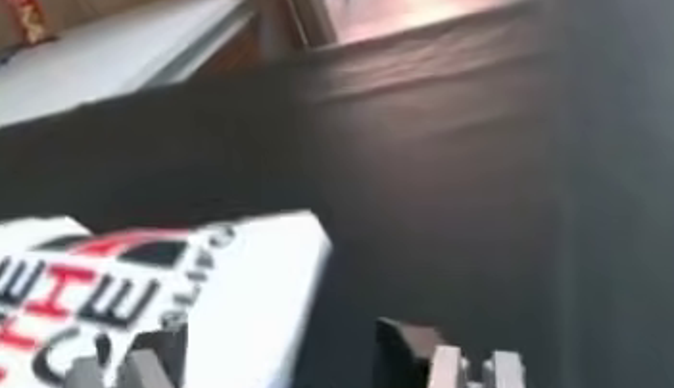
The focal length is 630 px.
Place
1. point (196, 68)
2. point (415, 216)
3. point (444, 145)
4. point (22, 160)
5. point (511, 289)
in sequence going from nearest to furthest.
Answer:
point (511, 289), point (415, 216), point (444, 145), point (22, 160), point (196, 68)

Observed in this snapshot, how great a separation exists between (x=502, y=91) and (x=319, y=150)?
11.6 cm

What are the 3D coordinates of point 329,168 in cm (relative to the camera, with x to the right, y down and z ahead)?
(-0.6, -1.6, 38.4)

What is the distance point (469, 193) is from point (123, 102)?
1.523ft

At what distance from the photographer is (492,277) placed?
264 mm

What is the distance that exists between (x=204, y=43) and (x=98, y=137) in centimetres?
41.0

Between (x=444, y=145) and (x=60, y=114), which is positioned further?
(x=60, y=114)

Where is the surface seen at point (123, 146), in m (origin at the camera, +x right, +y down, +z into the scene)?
(-0.190, -0.042, 0.544)

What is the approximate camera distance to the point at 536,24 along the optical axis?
46.3cm

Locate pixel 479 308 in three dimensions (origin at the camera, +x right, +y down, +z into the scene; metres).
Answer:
(0.053, 0.044, 0.251)

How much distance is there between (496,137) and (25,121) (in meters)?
0.618

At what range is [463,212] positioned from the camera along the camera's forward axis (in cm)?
30.7

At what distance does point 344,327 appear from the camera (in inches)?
10.43

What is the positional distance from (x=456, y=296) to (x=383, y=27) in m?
3.297

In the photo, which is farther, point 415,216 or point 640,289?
point 415,216

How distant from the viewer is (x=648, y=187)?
0.281 m

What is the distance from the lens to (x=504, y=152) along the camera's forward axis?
1.105ft

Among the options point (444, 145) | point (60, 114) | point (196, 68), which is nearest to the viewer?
point (444, 145)

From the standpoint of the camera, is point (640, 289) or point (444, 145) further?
point (444, 145)

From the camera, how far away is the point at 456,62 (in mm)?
452

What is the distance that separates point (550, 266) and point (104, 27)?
1178 millimetres

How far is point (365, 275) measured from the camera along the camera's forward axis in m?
0.289

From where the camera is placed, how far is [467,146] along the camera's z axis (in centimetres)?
35.4
